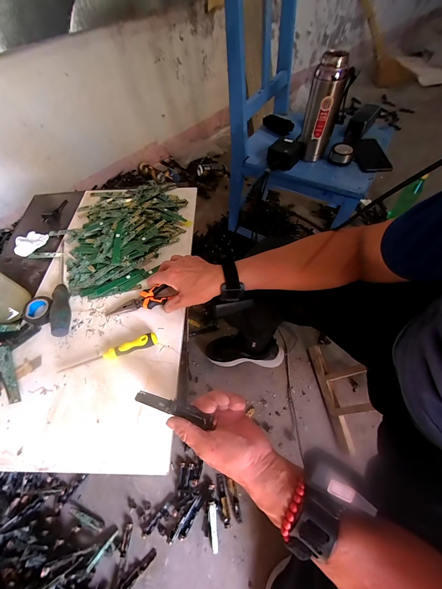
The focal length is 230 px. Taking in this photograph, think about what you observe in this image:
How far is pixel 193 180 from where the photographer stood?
120.8 centimetres

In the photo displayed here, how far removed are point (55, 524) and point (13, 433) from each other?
0.49m

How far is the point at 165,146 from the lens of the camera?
3.998 ft

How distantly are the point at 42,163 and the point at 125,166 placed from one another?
349 mm

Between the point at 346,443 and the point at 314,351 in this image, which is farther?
the point at 314,351

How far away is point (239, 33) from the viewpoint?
1.663ft

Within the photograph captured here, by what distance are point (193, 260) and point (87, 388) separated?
0.26m

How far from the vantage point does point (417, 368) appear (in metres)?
0.31

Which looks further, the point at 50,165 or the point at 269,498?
the point at 50,165

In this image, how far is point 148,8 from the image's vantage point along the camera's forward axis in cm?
84.3

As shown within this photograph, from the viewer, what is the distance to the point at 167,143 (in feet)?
3.94

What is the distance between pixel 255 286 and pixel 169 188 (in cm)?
39.3

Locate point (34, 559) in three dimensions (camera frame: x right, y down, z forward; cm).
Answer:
(-42.3, 60.0, 52.4)

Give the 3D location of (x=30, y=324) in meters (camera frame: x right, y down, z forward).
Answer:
(-0.328, 0.052, 0.399)

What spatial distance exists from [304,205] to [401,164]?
565 millimetres

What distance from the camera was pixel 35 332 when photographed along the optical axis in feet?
1.31

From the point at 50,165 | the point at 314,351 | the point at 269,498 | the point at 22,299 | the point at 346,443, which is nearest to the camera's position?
the point at 269,498

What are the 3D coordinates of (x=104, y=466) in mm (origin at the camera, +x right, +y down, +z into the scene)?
(-149, 220, 297)

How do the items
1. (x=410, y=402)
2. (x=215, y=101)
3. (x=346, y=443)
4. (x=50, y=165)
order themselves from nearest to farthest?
1. (x=410, y=402)
2. (x=346, y=443)
3. (x=50, y=165)
4. (x=215, y=101)

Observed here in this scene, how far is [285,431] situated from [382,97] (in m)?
1.51

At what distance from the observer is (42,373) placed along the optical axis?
0.36 meters

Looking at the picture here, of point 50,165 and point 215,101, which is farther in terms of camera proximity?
point 215,101

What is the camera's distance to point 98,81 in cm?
91.1
